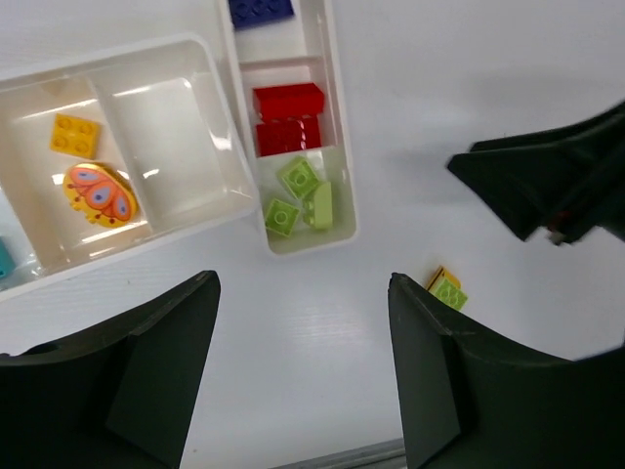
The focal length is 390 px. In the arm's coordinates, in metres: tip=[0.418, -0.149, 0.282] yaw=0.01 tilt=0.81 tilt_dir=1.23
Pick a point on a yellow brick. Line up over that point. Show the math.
Yellow brick: pixel (74, 134)
Going straight down, the gripper lands at: (221, 221)
Error right in the picture ≈ -0.125 m
Error up in the picture ≈ 0.080 m
Picture right, in the arm's axes = (cos(yaw), sin(yaw)) = (cos(0.01), sin(0.01)) = (1.000, 0.010)
Picture up, in the arm's axes = (-sin(yaw), cos(yaw)) = (-0.010, 1.000)
Move = error right * picture right + error up * picture up = -0.125 * (1.000, 0.010) + 0.080 * (-0.010, 1.000) = (-0.126, 0.079) m
Target = tip + move = (0.418, -0.149) + (-0.126, 0.079) = (0.292, -0.070) m
Distance to move = sqrt((-0.126)^2 + 0.079^2) = 0.149 m
Lined up before moving (within 0.02 m)? 0.149 >= 0.02, so no
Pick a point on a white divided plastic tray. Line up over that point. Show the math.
White divided plastic tray: pixel (154, 97)
Going straight down, the gripper lands at: (221, 221)
Error right in the picture ≈ -0.061 m
Error up in the picture ≈ 0.120 m
Picture right, in the arm's axes = (cos(yaw), sin(yaw)) = (cos(0.01), sin(0.01)) = (1.000, 0.010)
Picture up, in the arm's axes = (-sin(yaw), cos(yaw)) = (-0.010, 1.000)
Move = error right * picture right + error up * picture up = -0.061 * (1.000, 0.010) + 0.120 * (-0.010, 1.000) = (-0.062, 0.119) m
Target = tip + move = (0.418, -0.149) + (-0.062, 0.119) = (0.356, -0.030) m
Distance to move = sqrt((-0.062)^2 + 0.119^2) = 0.134 m
Lined up before moving (within 0.02 m)? 0.134 >= 0.02, so no
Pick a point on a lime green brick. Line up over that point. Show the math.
Lime green brick: pixel (298, 176)
Going straight down, the gripper lands at: (221, 221)
Error right in the picture ≈ 0.076 m
Error up in the picture ≈ 0.046 m
Picture right, in the arm's axes = (cos(yaw), sin(yaw)) = (cos(0.01), sin(0.01)) = (1.000, 0.010)
Picture up, in the arm's axes = (-sin(yaw), cos(yaw)) = (-0.010, 1.000)
Move = error right * picture right + error up * picture up = 0.076 * (1.000, 0.010) + 0.046 * (-0.010, 1.000) = (0.076, 0.047) m
Target = tip + move = (0.418, -0.149) + (0.076, 0.047) = (0.494, -0.102) m
Distance to move = sqrt(0.076^2 + 0.047^2) = 0.089 m
Lined up before moving (within 0.02 m)? 0.089 >= 0.02, so no
